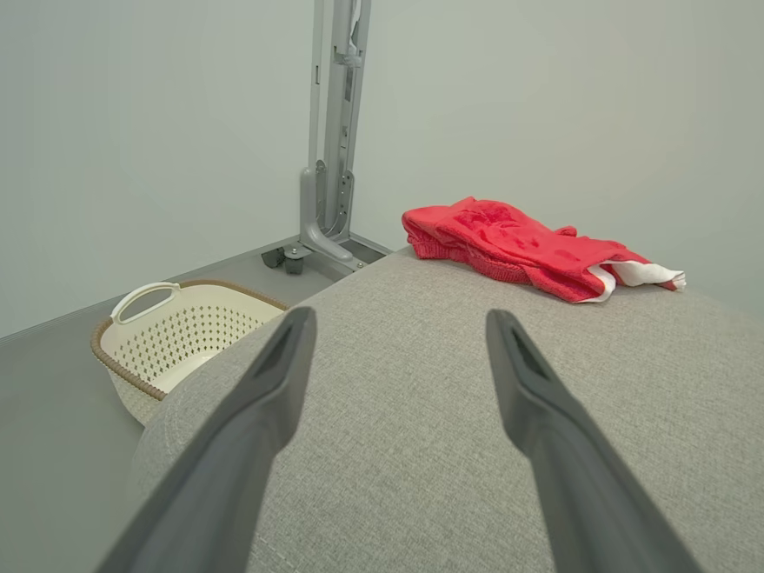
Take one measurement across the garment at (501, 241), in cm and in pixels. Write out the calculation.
Actual size ≈ 25.8 cm
Endpoints: (404, 213), (645, 284)
Apparent size = √((645 - 404)² + (284 - 213)²) = 251 px
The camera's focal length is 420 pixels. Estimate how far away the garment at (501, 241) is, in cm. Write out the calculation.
Depth = focal length × actual size / apparent size = 420 × 25.8 / 251 = 43.2 cm
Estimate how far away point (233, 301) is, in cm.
72.7
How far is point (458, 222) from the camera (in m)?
0.43
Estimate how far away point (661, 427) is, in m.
0.27
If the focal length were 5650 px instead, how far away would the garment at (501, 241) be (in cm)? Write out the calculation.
Depth = focal length × actual size / apparent size = 5650 × 25.8 / 251 = 580.8 cm
